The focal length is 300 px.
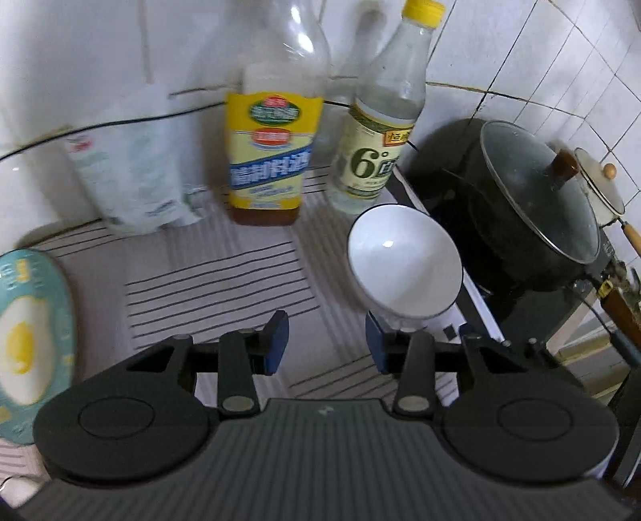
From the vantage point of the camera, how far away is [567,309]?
1.618 ft

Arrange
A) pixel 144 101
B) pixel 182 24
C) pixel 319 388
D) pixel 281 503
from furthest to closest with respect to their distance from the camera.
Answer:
1. pixel 319 388
2. pixel 144 101
3. pixel 182 24
4. pixel 281 503

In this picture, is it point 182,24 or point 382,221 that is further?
point 382,221

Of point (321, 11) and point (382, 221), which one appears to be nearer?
point (321, 11)

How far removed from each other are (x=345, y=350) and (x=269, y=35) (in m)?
0.283

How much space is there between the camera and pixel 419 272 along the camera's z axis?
0.321 metres

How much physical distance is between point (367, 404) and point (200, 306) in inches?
9.92

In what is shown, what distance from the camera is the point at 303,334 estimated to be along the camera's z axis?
28.5cm

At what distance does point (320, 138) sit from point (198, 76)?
0.171 meters

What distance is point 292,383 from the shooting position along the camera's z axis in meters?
0.259

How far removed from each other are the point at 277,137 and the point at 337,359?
0.210 m

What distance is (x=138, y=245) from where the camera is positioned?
29.0cm

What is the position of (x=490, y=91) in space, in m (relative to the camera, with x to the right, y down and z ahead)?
(0.276, -0.269, 0.380)

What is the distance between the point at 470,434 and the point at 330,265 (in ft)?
0.925

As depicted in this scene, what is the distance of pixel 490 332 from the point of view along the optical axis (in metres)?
0.323

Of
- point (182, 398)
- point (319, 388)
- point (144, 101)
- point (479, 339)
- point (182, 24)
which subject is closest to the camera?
point (182, 398)

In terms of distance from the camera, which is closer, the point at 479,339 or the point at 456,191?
the point at 479,339

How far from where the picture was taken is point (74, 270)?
0.258m

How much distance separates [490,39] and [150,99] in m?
0.414

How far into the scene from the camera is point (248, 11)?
0.590 feet

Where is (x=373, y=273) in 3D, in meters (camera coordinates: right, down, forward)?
(0.054, 0.020, 0.318)

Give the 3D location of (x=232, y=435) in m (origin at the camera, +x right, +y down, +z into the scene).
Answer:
(-0.019, 0.037, 0.051)

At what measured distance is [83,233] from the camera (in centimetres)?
28.1
